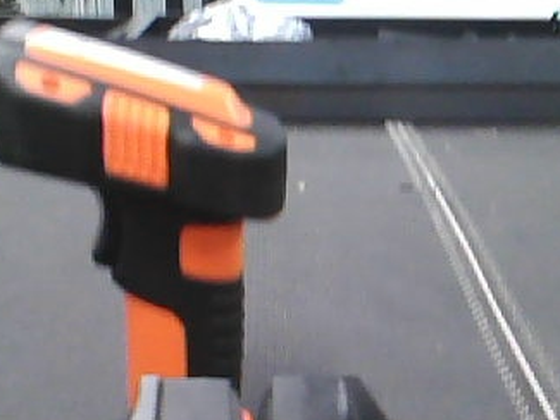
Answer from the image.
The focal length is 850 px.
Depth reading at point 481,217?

0.660m

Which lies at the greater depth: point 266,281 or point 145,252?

point 266,281

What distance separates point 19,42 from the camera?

0.272m

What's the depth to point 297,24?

1.681m

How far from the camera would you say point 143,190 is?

0.271m

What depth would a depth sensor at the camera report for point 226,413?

0.106m

